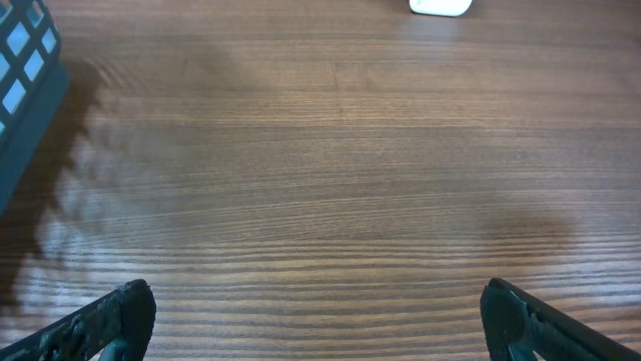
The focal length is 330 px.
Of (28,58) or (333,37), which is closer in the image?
(28,58)

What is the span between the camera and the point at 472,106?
1.173 feet

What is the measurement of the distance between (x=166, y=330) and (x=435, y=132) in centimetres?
28.5

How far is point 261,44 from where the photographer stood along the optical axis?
0.38 meters

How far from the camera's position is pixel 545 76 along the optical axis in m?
0.40

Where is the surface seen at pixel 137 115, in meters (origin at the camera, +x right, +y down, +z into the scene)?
(-0.173, -0.061, 0.304)

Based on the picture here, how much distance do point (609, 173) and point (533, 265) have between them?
0.15 meters

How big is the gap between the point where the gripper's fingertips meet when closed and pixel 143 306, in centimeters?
4.9

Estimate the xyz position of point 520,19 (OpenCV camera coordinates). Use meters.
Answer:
(0.297, -0.242, 0.481)

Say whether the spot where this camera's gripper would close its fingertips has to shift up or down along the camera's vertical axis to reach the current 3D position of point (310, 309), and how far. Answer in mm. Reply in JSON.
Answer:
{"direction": "down", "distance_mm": 54}

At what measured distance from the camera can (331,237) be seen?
253 mm

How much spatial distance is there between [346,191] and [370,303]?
9.3 centimetres

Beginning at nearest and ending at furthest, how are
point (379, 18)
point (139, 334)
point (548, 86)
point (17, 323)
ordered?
point (139, 334)
point (17, 323)
point (548, 86)
point (379, 18)

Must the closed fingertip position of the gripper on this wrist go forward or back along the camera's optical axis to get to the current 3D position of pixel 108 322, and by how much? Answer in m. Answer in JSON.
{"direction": "back", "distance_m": 0.020}

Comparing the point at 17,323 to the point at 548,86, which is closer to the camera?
the point at 17,323

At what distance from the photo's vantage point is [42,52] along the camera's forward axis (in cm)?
26.1

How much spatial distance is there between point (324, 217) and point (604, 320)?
22.0cm

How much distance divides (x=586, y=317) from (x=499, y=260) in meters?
0.07

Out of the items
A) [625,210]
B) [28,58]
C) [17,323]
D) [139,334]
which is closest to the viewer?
[139,334]

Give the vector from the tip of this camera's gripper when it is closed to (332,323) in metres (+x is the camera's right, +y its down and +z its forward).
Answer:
(0.008, 0.062, 0.122)

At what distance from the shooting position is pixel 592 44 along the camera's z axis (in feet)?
1.51

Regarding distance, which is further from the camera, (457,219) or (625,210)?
(625,210)

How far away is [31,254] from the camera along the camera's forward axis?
0.22 metres

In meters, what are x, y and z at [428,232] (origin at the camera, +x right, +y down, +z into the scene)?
(0.087, 0.041, 0.264)

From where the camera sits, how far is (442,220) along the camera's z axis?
271mm

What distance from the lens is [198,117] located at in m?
0.31

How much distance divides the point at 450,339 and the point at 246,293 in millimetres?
142
